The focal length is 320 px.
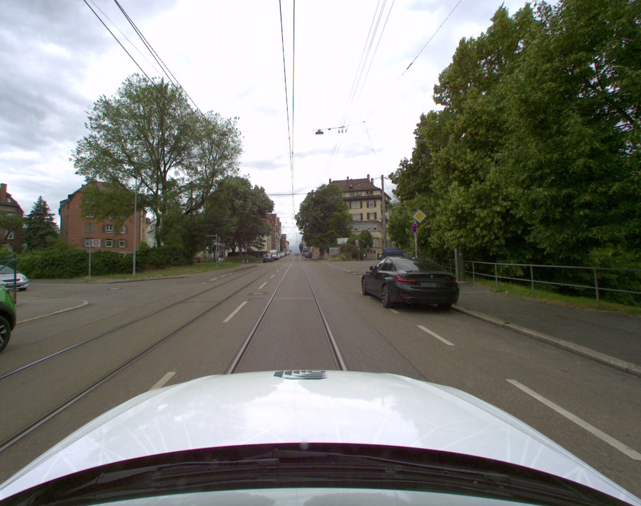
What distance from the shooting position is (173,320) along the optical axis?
7295 millimetres

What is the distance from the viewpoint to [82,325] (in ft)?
22.5

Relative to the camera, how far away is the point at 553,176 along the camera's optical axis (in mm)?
7089

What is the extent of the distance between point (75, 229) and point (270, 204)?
40.0 m

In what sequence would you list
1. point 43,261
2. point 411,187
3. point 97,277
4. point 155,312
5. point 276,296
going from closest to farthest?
point 155,312 → point 276,296 → point 411,187 → point 97,277 → point 43,261

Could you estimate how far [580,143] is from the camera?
6381mm

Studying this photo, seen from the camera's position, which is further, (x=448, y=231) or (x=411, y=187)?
(x=411, y=187)

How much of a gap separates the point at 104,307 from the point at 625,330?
40.9ft

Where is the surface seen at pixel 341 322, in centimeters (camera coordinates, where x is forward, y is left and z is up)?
(677, -40, -145)

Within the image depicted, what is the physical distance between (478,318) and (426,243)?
455 inches

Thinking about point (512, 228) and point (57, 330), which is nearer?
point (57, 330)

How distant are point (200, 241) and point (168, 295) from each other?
74.0 feet

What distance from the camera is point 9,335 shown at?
496cm

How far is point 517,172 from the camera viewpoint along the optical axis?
26.9 feet

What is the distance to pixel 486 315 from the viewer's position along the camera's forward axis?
305 inches

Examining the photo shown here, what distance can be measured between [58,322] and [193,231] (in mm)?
25708

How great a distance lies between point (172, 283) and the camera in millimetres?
17346

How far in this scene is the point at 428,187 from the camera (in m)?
22.0

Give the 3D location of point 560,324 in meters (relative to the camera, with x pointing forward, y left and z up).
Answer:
(6.53, -4.55, -1.35)

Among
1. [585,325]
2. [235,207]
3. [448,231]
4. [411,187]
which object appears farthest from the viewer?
[235,207]

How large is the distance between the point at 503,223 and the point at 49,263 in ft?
114

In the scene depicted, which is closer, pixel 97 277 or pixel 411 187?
pixel 411 187

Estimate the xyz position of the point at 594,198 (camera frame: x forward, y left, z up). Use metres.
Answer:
(6.59, -5.23, 1.05)
